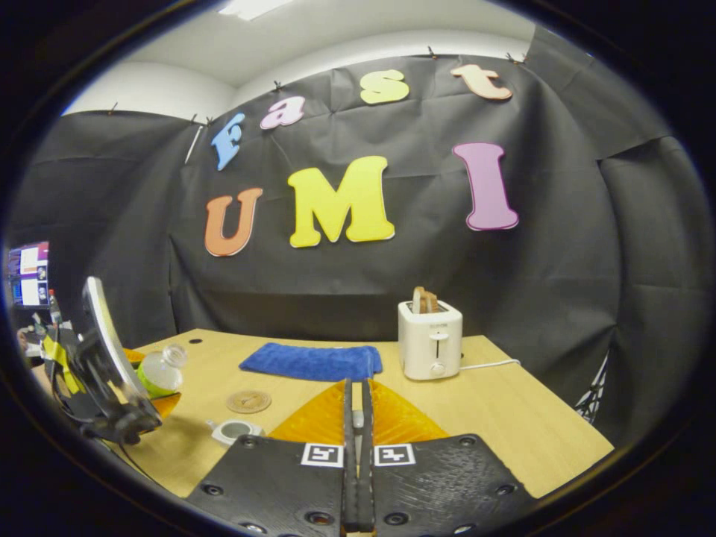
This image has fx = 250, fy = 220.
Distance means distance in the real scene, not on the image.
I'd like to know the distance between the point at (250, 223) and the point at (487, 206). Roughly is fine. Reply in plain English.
The segment joining the point at (250, 223) and the point at (487, 206) has a length of 804 mm.
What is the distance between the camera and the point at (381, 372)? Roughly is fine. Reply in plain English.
From the lens, the point at (381, 372) is about 515 mm away.
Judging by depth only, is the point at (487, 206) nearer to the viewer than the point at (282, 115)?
yes
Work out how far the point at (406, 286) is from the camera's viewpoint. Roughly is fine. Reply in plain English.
As far as I can tell, the point at (406, 286) is 668 mm from the camera.
